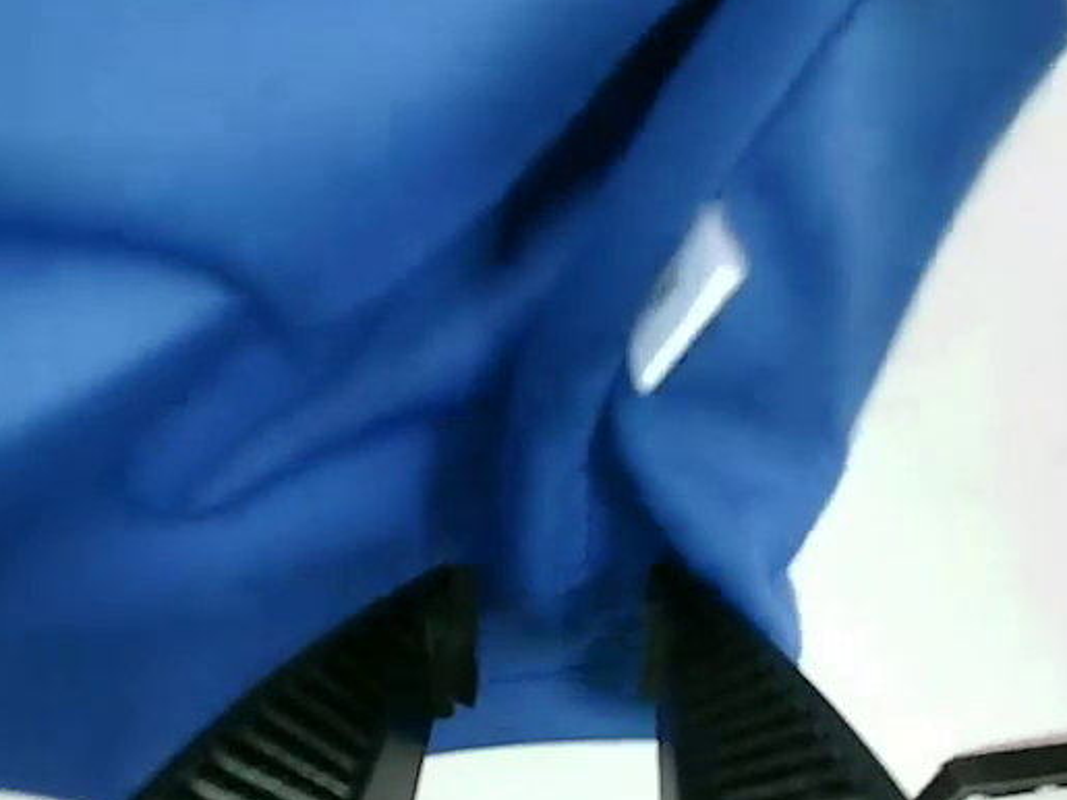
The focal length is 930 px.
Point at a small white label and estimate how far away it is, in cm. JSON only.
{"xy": [688, 301], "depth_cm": 12.3}
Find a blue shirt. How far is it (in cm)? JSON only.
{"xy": [276, 278], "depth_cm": 11.6}
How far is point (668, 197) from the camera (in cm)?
11.6
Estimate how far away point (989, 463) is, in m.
0.15
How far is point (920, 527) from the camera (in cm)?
15.3
